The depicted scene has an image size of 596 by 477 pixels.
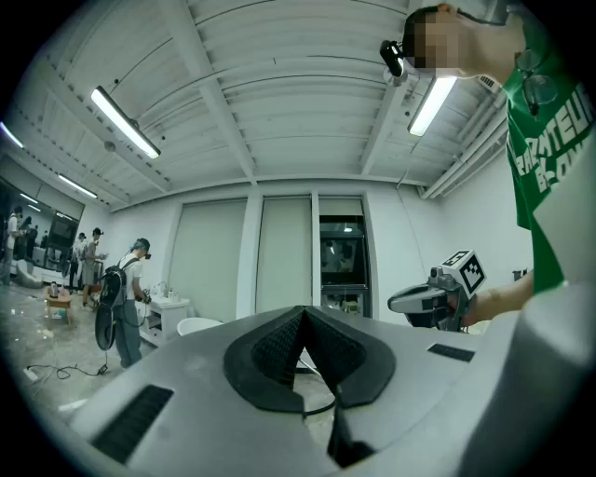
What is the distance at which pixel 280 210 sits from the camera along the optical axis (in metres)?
2.22

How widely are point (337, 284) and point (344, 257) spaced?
0.42m

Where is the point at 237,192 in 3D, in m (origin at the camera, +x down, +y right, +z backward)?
(-0.738, -1.038, -2.158)

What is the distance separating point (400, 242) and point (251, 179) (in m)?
2.39

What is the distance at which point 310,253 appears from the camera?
6.515 ft

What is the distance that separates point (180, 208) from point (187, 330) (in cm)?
230.8

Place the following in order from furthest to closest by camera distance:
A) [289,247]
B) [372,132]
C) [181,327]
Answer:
[289,247] > [372,132] > [181,327]

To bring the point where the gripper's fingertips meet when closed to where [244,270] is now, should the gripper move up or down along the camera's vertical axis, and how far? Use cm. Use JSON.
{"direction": "down", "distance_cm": 40.4}

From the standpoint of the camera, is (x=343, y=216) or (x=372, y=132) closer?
(x=372, y=132)

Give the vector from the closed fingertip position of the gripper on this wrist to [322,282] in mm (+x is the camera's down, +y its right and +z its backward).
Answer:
(612, 322, -1871)

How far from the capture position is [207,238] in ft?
7.11

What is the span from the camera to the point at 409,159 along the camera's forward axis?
5.345 feet

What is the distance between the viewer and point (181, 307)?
1516mm

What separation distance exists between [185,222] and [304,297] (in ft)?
8.41

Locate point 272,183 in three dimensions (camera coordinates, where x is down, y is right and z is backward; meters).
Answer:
(-0.867, -0.442, -2.160)

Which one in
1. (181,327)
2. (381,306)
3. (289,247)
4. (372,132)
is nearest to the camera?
(181,327)

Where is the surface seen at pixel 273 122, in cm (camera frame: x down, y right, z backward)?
(-131.0, -30.4, -133.8)

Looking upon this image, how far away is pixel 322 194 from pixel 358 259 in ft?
3.83

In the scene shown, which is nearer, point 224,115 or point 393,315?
point 224,115

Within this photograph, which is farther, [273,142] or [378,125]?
[273,142]

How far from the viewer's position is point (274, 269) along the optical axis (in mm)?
1955

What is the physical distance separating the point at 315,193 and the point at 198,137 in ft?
5.96

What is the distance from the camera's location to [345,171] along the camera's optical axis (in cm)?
190.9

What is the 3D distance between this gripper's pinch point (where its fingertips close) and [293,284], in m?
1.87

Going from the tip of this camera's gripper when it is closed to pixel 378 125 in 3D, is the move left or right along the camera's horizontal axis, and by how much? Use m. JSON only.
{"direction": "right", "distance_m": 0.839}

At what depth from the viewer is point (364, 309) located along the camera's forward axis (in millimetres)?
1859

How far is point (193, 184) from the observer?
2.08 meters
